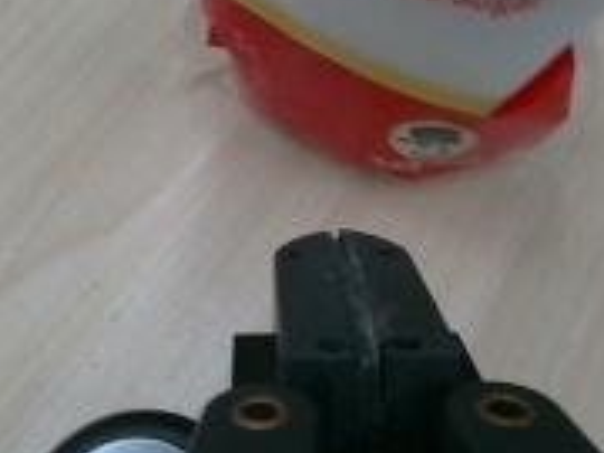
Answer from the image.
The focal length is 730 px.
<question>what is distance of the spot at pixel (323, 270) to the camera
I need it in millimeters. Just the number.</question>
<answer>122</answer>
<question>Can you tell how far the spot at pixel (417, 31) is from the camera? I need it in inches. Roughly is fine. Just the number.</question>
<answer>6</answer>
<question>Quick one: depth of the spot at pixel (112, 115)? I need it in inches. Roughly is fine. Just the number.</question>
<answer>9</answer>
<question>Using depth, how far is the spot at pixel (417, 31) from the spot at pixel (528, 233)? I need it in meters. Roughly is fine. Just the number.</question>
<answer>0.09</answer>
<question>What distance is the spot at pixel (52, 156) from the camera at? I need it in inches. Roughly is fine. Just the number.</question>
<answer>9</answer>
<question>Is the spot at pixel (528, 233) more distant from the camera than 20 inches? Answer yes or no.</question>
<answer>no</answer>
